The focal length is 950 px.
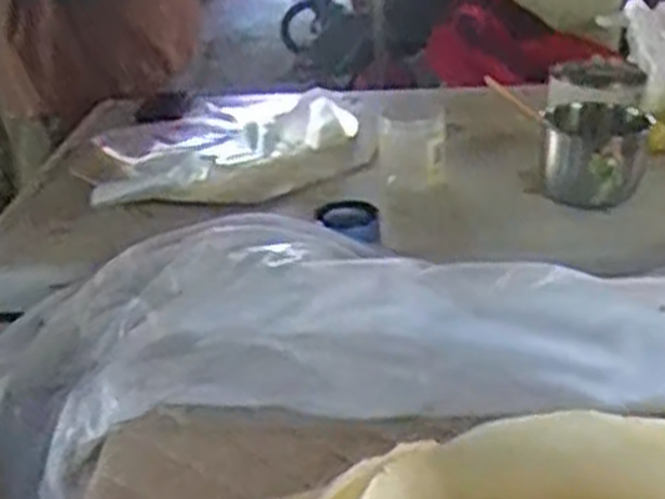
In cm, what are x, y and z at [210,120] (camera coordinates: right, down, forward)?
(-19.0, -20.1, 147.9)

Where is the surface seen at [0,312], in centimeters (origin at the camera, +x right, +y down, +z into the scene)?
(-37.0, 7.0, 106.9)

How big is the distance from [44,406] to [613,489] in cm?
55.4

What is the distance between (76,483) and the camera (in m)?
0.901

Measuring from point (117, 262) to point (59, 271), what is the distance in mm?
61

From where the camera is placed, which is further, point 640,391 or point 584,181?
point 584,181

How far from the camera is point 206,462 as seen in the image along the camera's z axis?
0.791m

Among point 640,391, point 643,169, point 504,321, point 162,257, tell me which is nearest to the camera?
point 640,391

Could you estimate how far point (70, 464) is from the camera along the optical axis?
2.900 ft

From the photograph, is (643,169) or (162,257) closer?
(162,257)

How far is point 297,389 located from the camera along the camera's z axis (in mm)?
834

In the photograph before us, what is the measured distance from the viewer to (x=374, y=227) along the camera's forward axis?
109.3cm

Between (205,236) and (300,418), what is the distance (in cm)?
29.3

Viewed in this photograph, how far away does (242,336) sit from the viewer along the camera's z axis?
2.956 feet

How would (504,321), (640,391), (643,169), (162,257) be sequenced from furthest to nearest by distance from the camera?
(643,169), (162,257), (504,321), (640,391)

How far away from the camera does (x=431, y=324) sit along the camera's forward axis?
0.901 meters

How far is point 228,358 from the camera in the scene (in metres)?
0.885

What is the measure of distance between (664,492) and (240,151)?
78.3 centimetres

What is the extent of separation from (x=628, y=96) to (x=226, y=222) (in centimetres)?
65.3

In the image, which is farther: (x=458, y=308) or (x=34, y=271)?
(x=34, y=271)

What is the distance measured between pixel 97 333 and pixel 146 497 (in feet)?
0.802

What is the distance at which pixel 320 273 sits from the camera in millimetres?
920

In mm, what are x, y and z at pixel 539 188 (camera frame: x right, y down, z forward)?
(258, -75, 1170)
